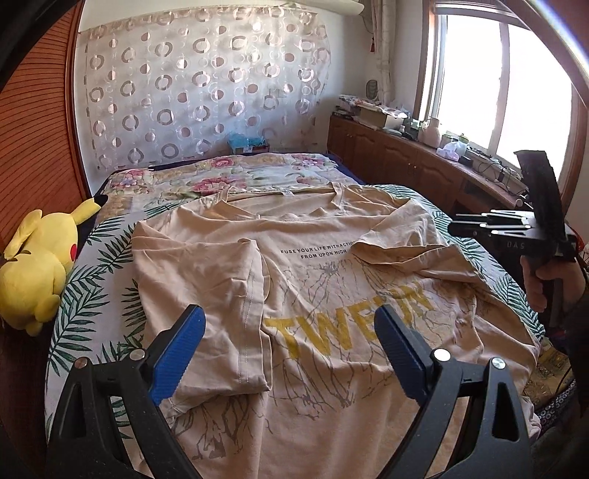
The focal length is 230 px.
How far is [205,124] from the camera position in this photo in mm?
1615

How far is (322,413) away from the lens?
13.1cm

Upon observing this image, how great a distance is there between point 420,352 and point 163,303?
0.638 feet

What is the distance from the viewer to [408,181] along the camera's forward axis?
1355 mm

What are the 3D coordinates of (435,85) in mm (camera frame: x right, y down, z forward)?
(1237, -1365, 1236)

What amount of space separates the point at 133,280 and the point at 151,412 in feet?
0.71

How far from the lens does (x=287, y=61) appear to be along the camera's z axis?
4.837ft

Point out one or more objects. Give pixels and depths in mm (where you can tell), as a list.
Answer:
- bed (92, 265)
- low wooden cabinet (405, 158): 1334 mm
- beige T-shirt (331, 295): 221 mm
- yellow plush toy (33, 269)

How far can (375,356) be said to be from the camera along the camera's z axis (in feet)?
0.55

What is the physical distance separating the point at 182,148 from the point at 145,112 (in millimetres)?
483

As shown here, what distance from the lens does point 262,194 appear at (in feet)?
1.21

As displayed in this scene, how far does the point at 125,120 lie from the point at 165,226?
1.83 meters

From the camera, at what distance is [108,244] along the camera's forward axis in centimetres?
25.0

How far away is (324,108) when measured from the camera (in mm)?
1875

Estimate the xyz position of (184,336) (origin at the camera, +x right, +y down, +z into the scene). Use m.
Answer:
(-0.044, 0.038, 0.085)

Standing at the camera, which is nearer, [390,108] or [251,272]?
[251,272]

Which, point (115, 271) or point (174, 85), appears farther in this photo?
point (174, 85)
